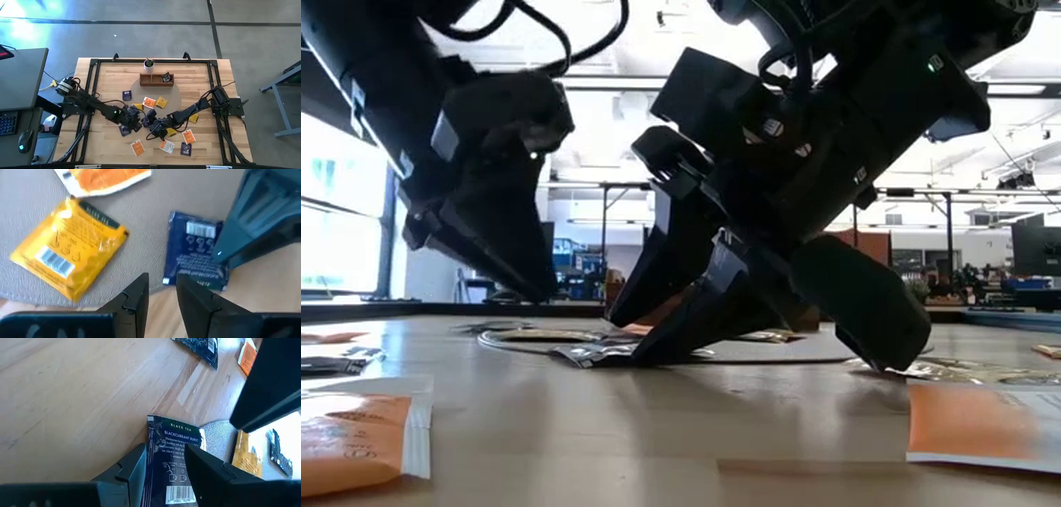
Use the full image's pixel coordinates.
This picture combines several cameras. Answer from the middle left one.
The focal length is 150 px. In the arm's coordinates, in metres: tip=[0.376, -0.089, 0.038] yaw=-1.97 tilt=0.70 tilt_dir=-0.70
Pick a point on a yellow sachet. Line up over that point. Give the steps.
Yellow sachet: pixel (66, 248)
Where the gripper would land: (152, 287)
Error right in the image: about -0.079 m
Error up in the image: about 0.031 m
Image right, in the arm's axes = (cos(yaw), sin(yaw)) = (cos(-1.97), sin(-1.97)) = (-0.389, -0.921)
Image up, in the arm's axes = (-sin(yaw), cos(yaw)) = (0.921, -0.389)
Move = error right * image right + error up * image up = -0.079 * (-0.389, -0.921) + 0.031 * (0.921, -0.389) = (0.059, 0.061) m
New position = tip + move = (0.376, -0.089) + (0.059, 0.061) = (0.435, -0.028) m
Length of the move = sqrt(0.059^2 + 0.061^2) = 0.085 m
Already lined up (within 0.02 m)? 0.085 >= 0.02, so no
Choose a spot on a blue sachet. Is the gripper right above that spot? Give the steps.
Blue sachet: pixel (197, 250)
Where the gripper would land: (152, 287)
Error right in the image: about 0.043 m
Error up in the image: about 0.035 m
Image right, in the arm's axes = (cos(yaw), sin(yaw)) = (cos(-1.97), sin(-1.97)) = (-0.389, -0.921)
Image up, in the arm's axes = (-sin(yaw), cos(yaw)) = (0.921, -0.389)
Move = error right * image right + error up * image up = 0.043 * (-0.389, -0.921) + 0.035 * (0.921, -0.389) = (0.016, -0.053) m
New position = tip + move = (0.376, -0.089) + (0.016, -0.053) = (0.392, -0.142) m
Length of the move = sqrt(0.016^2 + (-0.053)^2) = 0.055 m
Lined up (within 0.02 m)? 0.055 >= 0.02, so no
